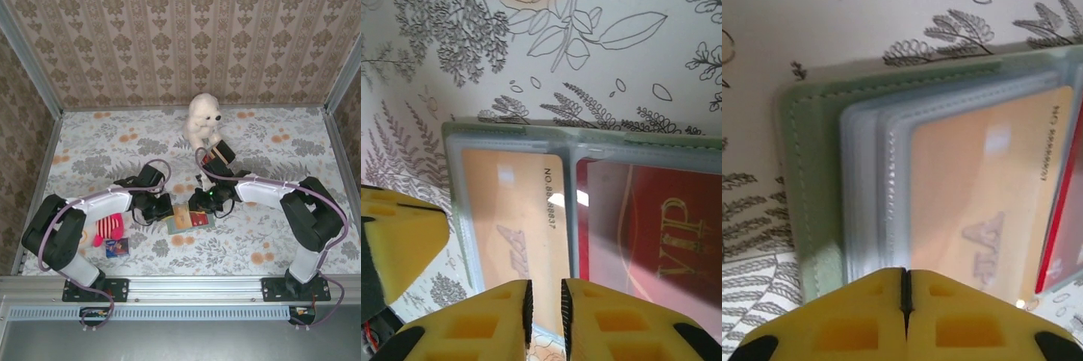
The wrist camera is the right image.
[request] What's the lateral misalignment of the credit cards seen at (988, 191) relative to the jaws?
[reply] Roughly 23 millimeters to the right for the credit cards seen at (988, 191).
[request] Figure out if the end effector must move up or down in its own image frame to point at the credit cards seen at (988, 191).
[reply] Move up in the image.
